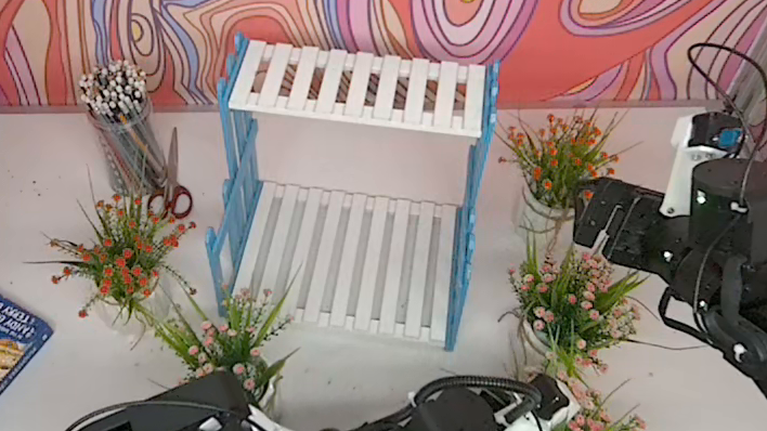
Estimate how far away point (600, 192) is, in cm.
68.3
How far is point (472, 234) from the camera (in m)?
0.96
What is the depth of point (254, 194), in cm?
110.4
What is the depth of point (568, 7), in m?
1.15
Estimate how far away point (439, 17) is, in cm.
115.5
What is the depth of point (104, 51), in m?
1.18
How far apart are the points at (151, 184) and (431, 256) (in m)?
0.40
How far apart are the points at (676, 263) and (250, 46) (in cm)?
50.9
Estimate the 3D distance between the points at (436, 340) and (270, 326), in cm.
21.8
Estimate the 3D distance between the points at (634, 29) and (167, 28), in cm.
68.7
